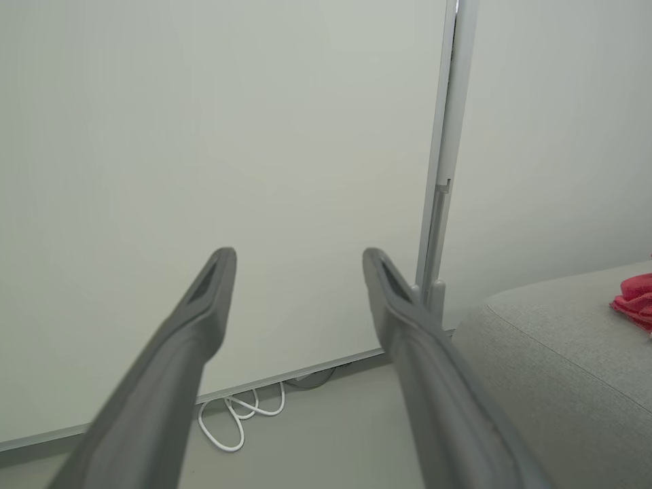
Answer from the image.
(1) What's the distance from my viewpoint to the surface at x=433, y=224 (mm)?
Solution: It's 825 millimeters away.
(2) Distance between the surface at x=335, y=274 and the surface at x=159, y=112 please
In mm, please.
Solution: Somewhere around 466 millimeters.
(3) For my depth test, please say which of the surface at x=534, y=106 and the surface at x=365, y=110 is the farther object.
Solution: The surface at x=534, y=106 is farther.
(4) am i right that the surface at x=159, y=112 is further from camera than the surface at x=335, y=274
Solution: No.
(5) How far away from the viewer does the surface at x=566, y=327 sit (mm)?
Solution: About 486 millimeters from the camera.
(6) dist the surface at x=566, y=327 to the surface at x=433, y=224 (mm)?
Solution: Estimated: 387 millimeters.
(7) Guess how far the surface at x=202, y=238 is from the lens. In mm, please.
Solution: Close to 598 millimeters.
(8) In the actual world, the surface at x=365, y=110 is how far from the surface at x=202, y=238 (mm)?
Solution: I get 400 millimeters.
